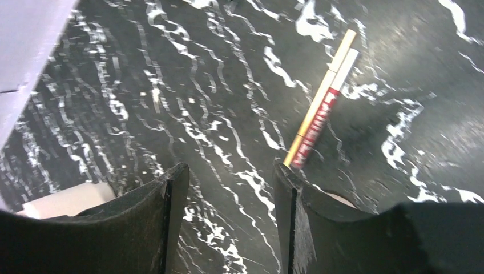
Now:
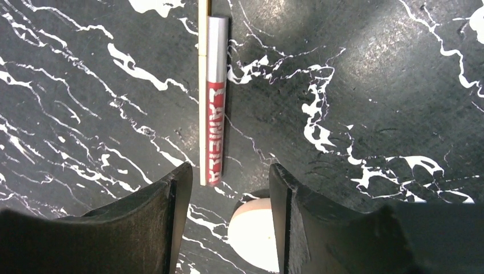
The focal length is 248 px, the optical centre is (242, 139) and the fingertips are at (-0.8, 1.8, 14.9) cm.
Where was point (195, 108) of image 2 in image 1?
[306, 106]
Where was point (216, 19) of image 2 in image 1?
[355, 51]
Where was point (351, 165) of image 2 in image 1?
[412, 185]
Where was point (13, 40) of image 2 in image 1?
[202, 28]
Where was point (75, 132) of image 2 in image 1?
[205, 98]
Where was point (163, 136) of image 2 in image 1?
[271, 119]
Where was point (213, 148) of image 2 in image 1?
[311, 136]
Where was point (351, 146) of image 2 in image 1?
[418, 169]
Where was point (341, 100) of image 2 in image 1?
[421, 132]
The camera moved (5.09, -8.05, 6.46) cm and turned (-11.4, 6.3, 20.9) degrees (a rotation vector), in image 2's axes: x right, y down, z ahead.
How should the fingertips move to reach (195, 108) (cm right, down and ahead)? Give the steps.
In image 1: (306, 106)
Lens distortion: small
With the camera's turn undone = (306, 106) rotated by (11.4, -6.3, -20.9) degrees = (255, 39)
Disparity in y = 39 - 108 = -69 px
Pixels from centre = 39 - 139 = -100 px
Depth = (focal length · move down - pixels from centre · move ahead) / disparity = (248 · (-8.05) - (-100) · 6.46) / (-69) = (-1996.4 - (-646)) / (-69) = -1350.4 / (-69) = 19.6 cm
Right of the camera = (x - centre x) · depth / focal length = (195 - 242) · 19.6 / 248 = -3.7 cm
Down from the camera = (y - centre y) · depth / focal length = (108 - 139) · 19.6 / 248 = -2.5 cm
Offset = (right, down, depth) - fingertips = (-3.7, -2.5, 19.6) - (-0.8, 1.8, 14.9) = (-2.9, -4.3, 4.7) cm
Is that point where the fingertips would close? no
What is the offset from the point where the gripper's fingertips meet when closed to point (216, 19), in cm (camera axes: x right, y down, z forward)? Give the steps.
In image 1: (355, 51)
Lens distortion: small
With the camera's turn undone = (355, 51) rotated by (11.4, -6.3, -20.9) degrees = (284, -38)
Disparity in x = 284 - 216 = 68 px
Pixels from centre = 284 - 242 = 42 px
Depth = (focal length · move right - pixels from centre · move ahead) / disparity = (248 · 5.09 - 42 · 6.46) / 68 = (1262.32 - 271.32) / 68 = 991 / 68 = 14.6 cm
Right of the camera = (x - centre x) · depth / focal length = (216 - 242) · 14.6 / 248 = -1.5 cm
Down from the camera = (y - centre y) · depth / focal length = (19 - 139) · 14.6 / 248 = -7.1 cm
Offset = (right, down, depth) - fingertips = (-1.5, -7.1, 14.6) - (-0.8, 1.8, 14.9) = (-0.7, -8.9, -0.3) cm
Is that point where the fingertips would close? no
